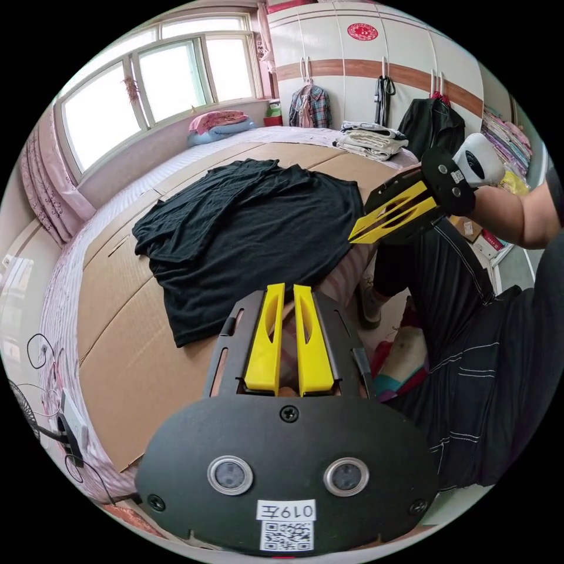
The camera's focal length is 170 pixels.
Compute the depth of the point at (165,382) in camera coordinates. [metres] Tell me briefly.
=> It's about 0.237 metres away.
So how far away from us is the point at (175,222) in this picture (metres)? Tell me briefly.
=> Maybe 0.507 metres.
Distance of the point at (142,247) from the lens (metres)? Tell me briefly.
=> Close to 0.437 metres.
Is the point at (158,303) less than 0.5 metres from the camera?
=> Yes.
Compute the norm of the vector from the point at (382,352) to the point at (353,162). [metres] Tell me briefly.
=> 1.132 metres or so.
